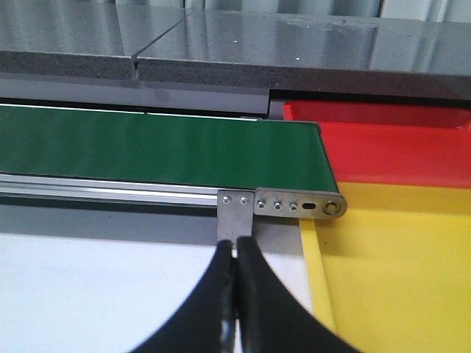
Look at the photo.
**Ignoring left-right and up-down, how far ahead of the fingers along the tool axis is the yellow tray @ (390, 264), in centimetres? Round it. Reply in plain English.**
Only counting the approach direction, the yellow tray @ (390, 264) is forward of the fingertip plane by 19 cm.

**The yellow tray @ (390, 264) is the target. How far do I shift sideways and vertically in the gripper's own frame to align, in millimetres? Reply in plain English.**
In the gripper frame, pointing the fingers straight at the yellow tray @ (390, 264) calls for a shift of 142 mm right and 132 mm down.

